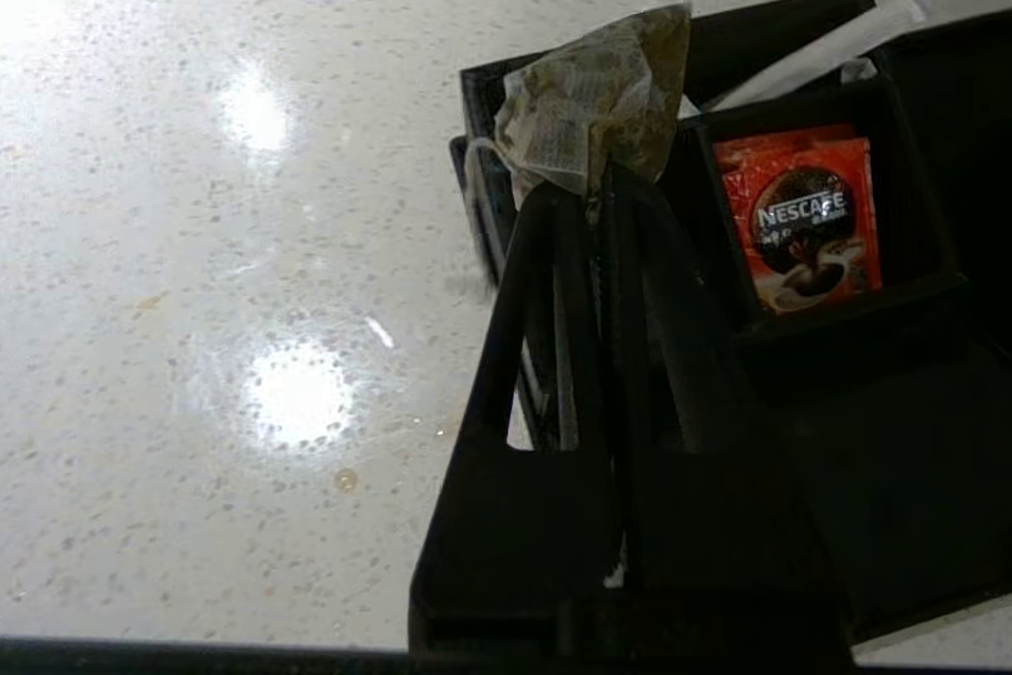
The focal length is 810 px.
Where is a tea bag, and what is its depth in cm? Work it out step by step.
Location: (587, 114)
Opposite edges: (505, 160), (683, 78)
Apparent size = sqrt((683 - 505)^2 + (160 - 78)^2) = 196 px
Physical size ≈ 3.1 cm
Distance = focal length * physical size / apparent size = 810 * 3.1 / 196 = 12.8 cm
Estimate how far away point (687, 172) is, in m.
0.299
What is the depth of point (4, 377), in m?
0.339
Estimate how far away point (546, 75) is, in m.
0.125
